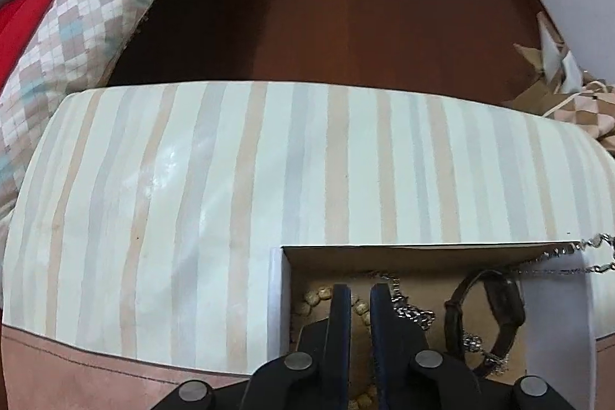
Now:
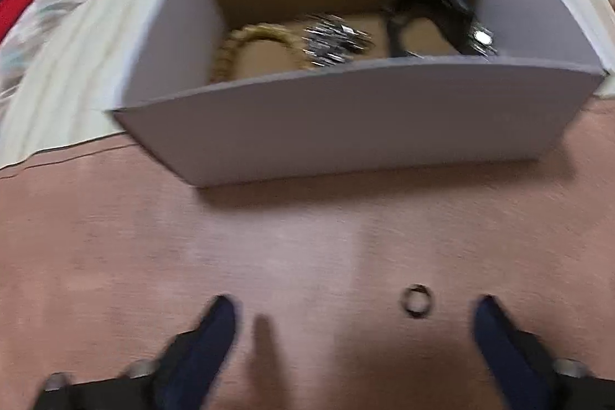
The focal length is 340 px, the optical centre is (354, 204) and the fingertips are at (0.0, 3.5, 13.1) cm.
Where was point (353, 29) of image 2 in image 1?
[419, 313]
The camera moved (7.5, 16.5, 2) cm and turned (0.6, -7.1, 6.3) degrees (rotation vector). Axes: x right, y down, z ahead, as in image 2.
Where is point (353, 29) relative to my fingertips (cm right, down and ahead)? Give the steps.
Same point in image 1: (419, 313)
Lens distortion: too large to triangulate
Depth ≈ 17.9 cm
Right of the camera ≈ -0.1 cm
Down from the camera ≈ -10.2 cm
Offset = (right, down, depth) - fingertips = (-0.1, -10.2, 17.9) - (0.0, 3.5, 13.1) = (-0.1, -13.7, 4.8) cm
Between the fingers? no
